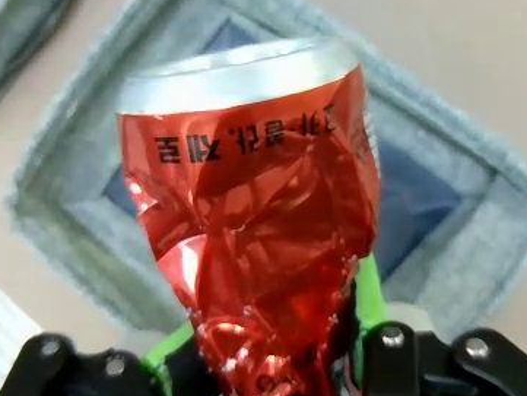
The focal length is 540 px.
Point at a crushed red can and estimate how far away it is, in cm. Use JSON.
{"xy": [250, 161], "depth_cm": 9.5}
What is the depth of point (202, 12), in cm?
36.4
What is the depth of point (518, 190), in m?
0.301
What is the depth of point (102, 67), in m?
0.328
